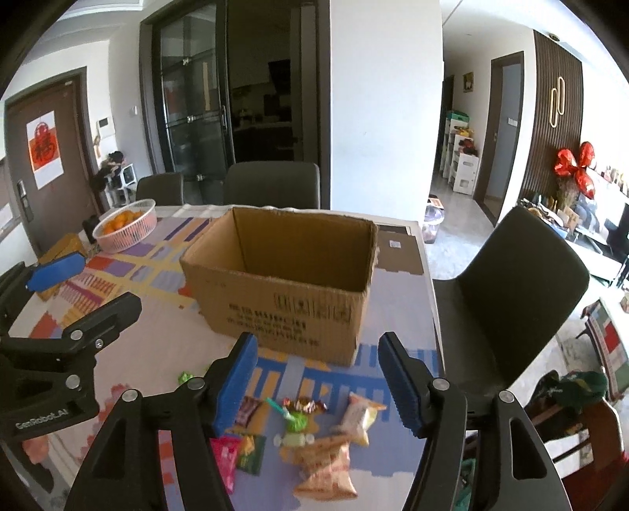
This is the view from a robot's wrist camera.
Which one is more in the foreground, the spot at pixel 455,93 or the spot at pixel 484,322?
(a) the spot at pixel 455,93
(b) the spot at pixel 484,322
b
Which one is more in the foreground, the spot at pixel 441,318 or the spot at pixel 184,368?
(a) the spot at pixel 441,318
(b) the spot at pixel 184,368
b
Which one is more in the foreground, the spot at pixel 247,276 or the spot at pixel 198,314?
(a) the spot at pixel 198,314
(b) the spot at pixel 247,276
b
